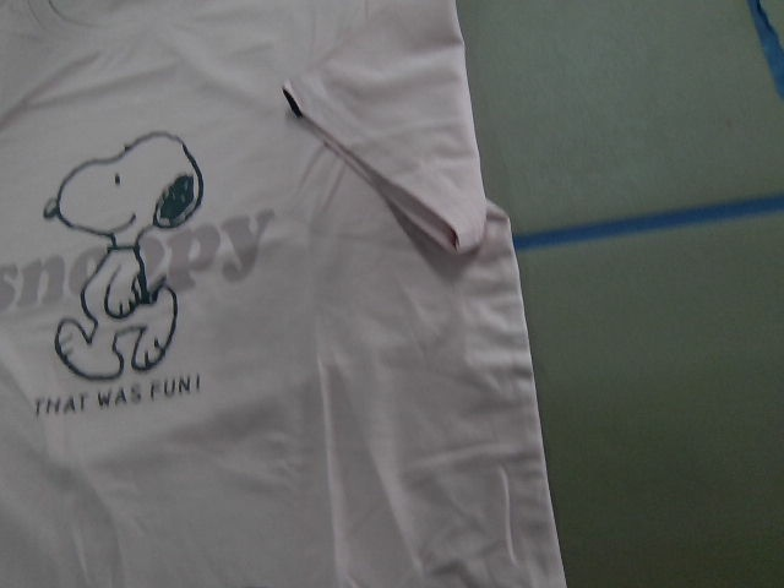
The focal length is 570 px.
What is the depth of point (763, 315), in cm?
27.9
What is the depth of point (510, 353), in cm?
30.0
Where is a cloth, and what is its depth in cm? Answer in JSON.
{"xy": [267, 374], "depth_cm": 32.5}
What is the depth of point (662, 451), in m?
0.271
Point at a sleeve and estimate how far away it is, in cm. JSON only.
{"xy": [385, 98], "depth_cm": 36.3}
